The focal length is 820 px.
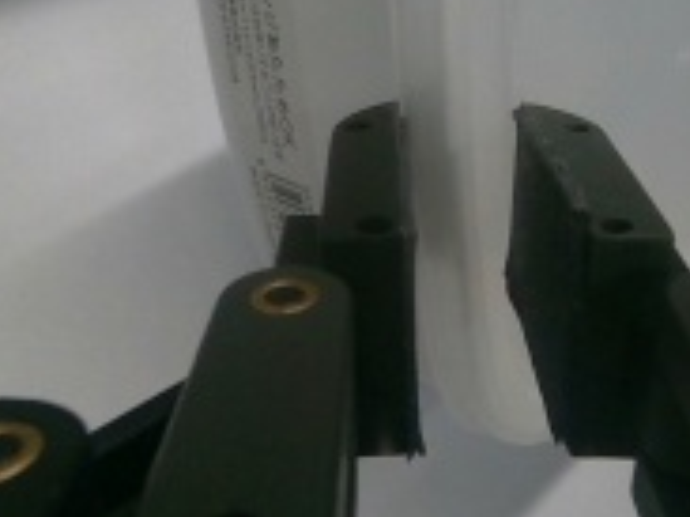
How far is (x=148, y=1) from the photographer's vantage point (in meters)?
0.20

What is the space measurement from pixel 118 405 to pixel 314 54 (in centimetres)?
7.4

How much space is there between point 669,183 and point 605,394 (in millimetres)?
108

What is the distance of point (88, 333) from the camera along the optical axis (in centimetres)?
16.1

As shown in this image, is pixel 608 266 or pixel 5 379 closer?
pixel 608 266

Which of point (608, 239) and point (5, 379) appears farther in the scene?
point (5, 379)

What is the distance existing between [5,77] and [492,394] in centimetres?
12.6

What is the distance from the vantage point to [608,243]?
0.08m

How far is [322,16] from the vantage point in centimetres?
13.3

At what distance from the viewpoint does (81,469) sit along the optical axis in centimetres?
6.2

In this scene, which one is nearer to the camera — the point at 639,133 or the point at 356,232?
the point at 356,232

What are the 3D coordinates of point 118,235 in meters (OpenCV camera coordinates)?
(-0.046, -0.005, 0.172)

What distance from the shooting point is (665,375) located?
0.243ft

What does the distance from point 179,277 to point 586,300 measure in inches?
4.21

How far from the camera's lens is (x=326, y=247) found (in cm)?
8.3

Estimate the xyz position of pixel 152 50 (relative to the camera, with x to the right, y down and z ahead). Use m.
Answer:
(-0.046, -0.050, 0.196)

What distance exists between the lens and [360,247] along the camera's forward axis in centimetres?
8.3

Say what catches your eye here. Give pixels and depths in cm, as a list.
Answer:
- white box (510,28): 11.0 cm
